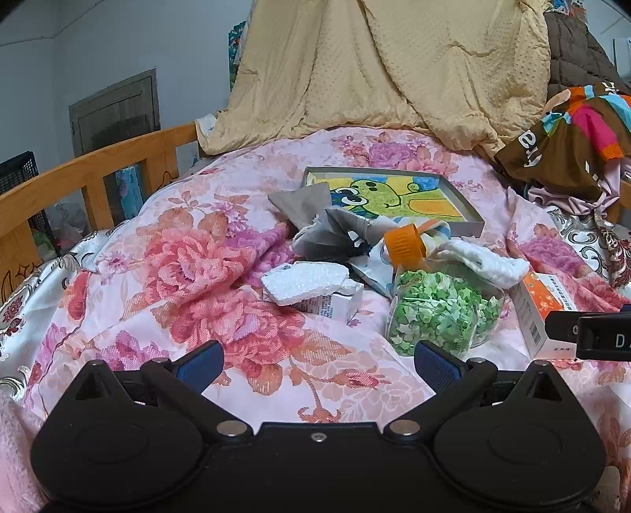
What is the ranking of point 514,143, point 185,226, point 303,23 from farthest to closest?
1. point 303,23
2. point 514,143
3. point 185,226

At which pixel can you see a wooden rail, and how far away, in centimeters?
(98, 166), 41.6 centimeters

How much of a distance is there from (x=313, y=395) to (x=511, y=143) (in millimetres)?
779

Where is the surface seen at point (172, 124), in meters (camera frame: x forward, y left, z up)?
(1.322, 0.795, 0.803)

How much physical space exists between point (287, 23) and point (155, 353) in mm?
1295

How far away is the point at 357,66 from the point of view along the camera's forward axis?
32.84 inches

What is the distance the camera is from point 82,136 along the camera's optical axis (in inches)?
56.18

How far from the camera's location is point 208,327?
0.277 metres

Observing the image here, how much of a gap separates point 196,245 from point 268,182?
10.33 inches

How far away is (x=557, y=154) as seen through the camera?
0.486 metres

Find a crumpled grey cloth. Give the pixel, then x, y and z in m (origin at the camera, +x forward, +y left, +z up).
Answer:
(331,233), at (0.353, -0.015, 0.046)

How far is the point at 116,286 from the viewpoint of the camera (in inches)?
10.46

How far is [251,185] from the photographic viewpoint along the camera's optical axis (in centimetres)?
51.9

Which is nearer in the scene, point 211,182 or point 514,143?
point 211,182

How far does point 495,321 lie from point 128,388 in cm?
34.3

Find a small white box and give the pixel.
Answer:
(335, 306)

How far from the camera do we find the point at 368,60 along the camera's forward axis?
0.829 meters

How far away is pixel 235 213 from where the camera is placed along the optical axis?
17.14 inches

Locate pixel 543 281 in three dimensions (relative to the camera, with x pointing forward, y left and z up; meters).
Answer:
(0.320, -0.309, -0.013)

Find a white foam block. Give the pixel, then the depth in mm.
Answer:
(305, 282), 312 mm

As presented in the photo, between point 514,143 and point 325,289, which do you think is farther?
point 514,143
